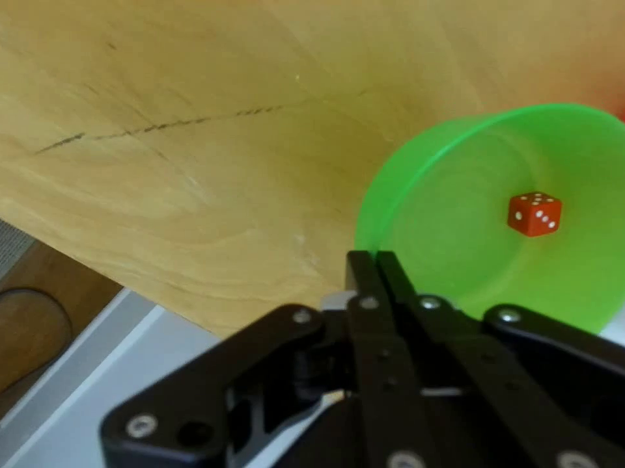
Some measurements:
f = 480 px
depth of the red die @ [536, 214] = 22.7 cm
camera depth of the spot at pixel [65, 350] = 114.7 cm
the spot at pixel [140, 182] depth estimate = 21.4 cm
further back: the spot at pixel [28, 108] or the spot at pixel [463, 292] = the spot at pixel [463, 292]
d(the red die @ [536, 214], the spot at pixel [28, 108]) = 22.3 cm
